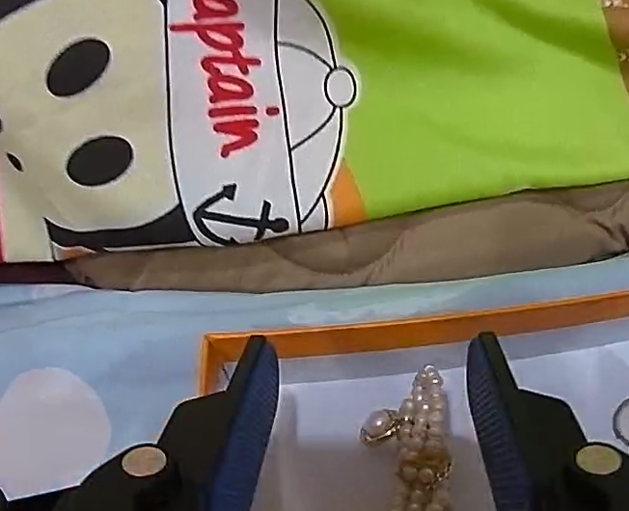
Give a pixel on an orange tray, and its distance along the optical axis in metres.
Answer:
[466, 317], 0.167 metres

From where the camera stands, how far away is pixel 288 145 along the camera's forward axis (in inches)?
9.59

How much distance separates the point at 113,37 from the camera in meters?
0.212

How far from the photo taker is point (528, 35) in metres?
0.253

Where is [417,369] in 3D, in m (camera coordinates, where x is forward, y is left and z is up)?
(0.178, -0.031, -0.035)

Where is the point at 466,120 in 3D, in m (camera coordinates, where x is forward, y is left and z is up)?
(0.255, -0.068, 0.061)

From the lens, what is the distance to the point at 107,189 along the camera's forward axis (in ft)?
0.730

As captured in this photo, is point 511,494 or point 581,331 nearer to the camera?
point 511,494

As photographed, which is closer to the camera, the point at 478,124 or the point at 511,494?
the point at 511,494

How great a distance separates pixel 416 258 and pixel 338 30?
10.7cm

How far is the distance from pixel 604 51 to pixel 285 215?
17.3cm

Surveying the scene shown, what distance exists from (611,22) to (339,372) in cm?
20.5

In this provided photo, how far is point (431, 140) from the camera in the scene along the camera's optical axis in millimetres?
254

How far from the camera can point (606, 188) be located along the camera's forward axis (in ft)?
0.868

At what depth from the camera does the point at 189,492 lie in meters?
0.080

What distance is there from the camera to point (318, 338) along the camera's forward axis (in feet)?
0.549

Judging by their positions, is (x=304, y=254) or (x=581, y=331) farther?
(x=304, y=254)

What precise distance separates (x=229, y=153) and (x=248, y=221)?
29 mm

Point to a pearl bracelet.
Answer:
(428, 483)
